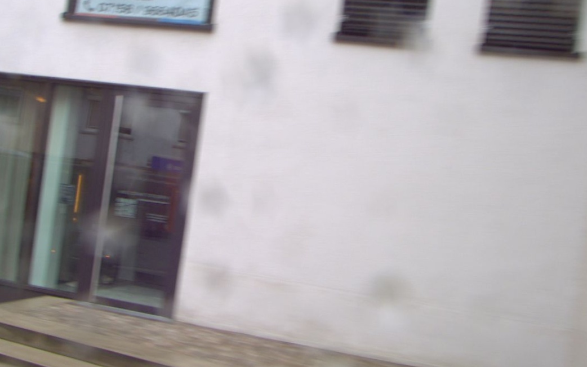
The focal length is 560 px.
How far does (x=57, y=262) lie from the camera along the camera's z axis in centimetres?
746

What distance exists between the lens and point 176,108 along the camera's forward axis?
6946mm

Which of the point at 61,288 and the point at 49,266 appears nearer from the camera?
the point at 49,266

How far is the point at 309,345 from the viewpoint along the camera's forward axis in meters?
6.41

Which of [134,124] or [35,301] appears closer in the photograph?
[35,301]

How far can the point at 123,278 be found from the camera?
10369mm

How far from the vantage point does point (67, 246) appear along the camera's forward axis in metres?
8.42

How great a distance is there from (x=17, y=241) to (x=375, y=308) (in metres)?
5.02

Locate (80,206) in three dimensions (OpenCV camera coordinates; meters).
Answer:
(-3.47, 0.33, 8.75)

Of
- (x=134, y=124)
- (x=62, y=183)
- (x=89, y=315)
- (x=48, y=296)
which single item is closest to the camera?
(x=89, y=315)

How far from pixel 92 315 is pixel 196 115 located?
264 cm

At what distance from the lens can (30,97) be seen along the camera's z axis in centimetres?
769

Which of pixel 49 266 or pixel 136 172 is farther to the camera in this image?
pixel 136 172

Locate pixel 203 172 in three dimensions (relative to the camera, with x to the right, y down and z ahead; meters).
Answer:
(-1.12, -0.13, 6.81)

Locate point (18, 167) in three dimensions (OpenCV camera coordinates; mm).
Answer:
(-3908, -233, 7611)

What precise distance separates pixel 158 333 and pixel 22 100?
407 cm

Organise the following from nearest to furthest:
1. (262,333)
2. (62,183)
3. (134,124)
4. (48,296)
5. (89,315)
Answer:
(89,315)
(262,333)
(48,296)
(62,183)
(134,124)

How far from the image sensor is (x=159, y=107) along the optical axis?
23.4 ft

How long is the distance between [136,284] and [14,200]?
3.17 metres

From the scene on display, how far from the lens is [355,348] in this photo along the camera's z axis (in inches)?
249

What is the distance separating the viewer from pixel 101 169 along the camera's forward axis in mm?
6999

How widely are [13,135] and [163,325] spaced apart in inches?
142

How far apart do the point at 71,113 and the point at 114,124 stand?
919mm
